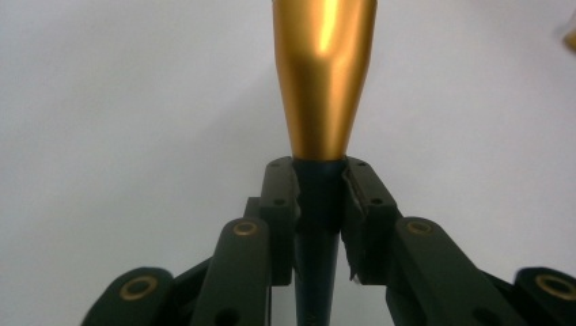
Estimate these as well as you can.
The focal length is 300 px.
[request] Say the depth of point (542, 241). Answer in meters. Leave out the unit.
[reply] 0.188
[request] point (440, 131) further than 0.4 m from cam
Return a boolean.
[reply] False
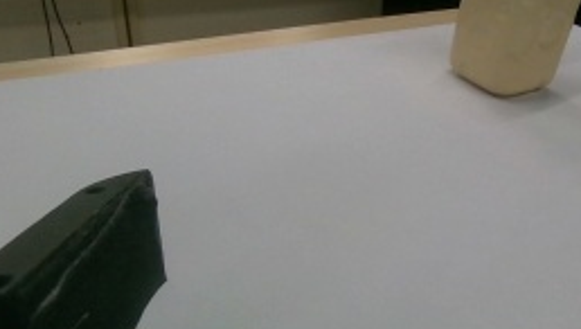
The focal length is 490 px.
[request] Say the depth of point (537, 287). Answer in meters. Leave out the unit.
[reply] 0.239
[request] point (140, 3) further than 1 m from cam
Return a boolean.
[reply] True
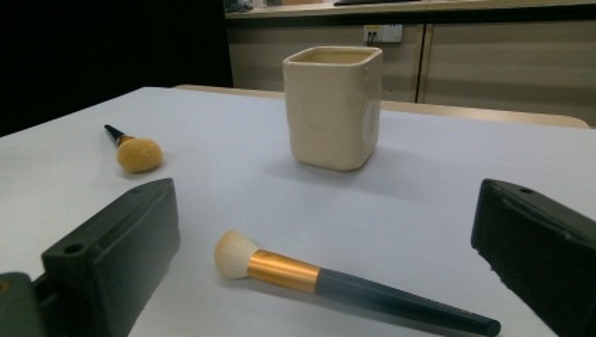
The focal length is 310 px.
[request] Say the depth of point (447, 273). Answer in meters. Leave out the unit.
[reply] 0.197
[request] point (187, 270) further than 0.1 m from cam
Return a boolean.
[reply] True
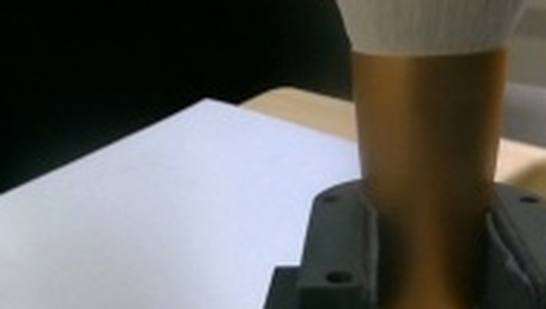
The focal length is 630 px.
[request] Say the depth of point (91, 108). Answer in meters. Leave out the unit.
[reply] 1.465
[request] point (114, 79) further than 3 m from cam
Return a boolean.
[reply] False
